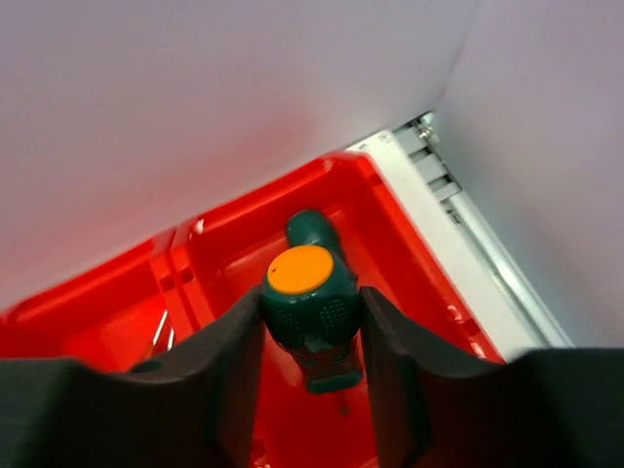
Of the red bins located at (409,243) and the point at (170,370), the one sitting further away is the red bins located at (409,243).
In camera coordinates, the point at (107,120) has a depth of 0.169 metres.
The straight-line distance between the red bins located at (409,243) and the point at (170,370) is 0.146 metres.
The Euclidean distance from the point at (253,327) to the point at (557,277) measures 0.232 metres.
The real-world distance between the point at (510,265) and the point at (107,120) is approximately 0.280 metres.
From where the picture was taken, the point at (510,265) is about 0.291 metres away.
